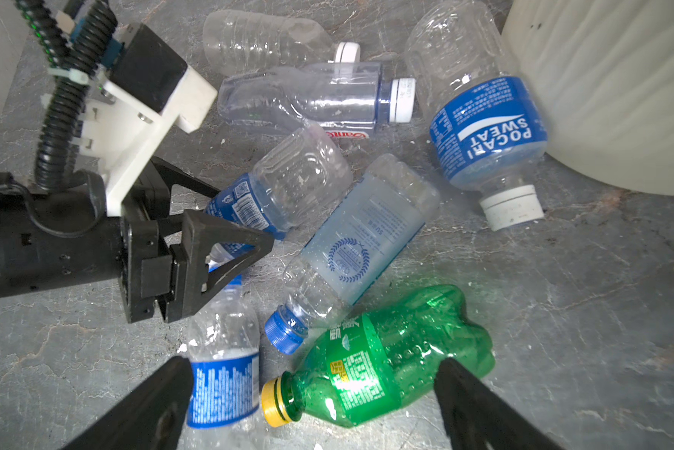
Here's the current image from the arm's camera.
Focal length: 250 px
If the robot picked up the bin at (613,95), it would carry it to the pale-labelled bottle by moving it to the left in the frame.
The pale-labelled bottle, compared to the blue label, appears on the right side in the image.
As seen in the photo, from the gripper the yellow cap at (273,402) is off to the left.
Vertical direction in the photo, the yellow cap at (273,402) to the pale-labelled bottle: up.
